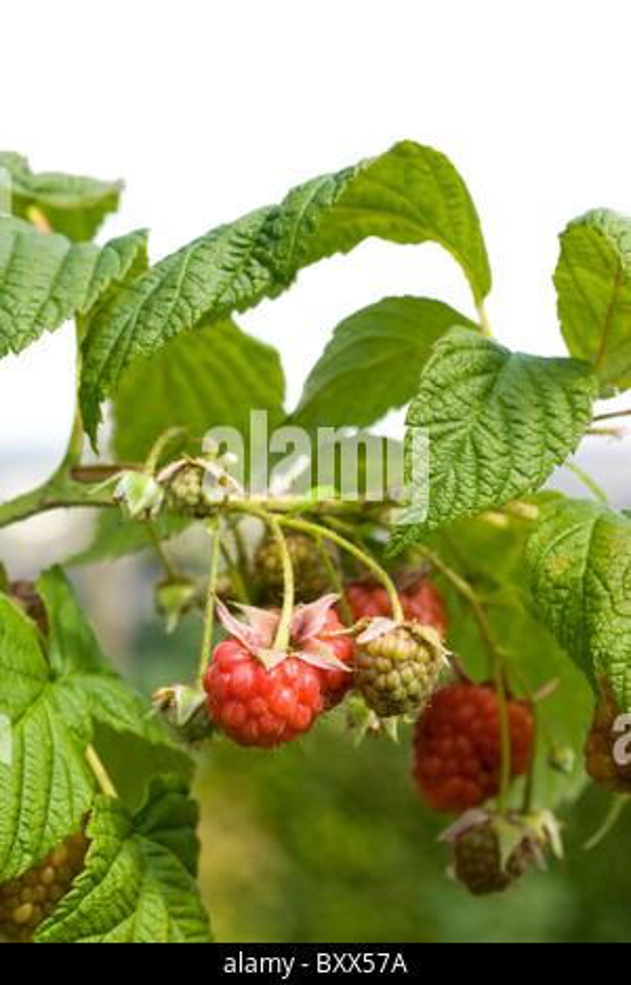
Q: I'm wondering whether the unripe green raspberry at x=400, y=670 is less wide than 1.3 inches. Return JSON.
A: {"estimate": true}
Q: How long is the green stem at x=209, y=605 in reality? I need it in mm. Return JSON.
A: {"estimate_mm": 25}
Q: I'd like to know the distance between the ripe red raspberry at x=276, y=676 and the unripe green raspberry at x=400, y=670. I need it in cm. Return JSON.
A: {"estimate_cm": 1.7}
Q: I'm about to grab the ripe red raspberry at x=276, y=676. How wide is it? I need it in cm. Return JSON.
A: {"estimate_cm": 2.1}
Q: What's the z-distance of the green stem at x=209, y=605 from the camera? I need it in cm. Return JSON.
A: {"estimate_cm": 26.2}
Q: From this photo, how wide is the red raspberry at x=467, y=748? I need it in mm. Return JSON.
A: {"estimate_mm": 20}
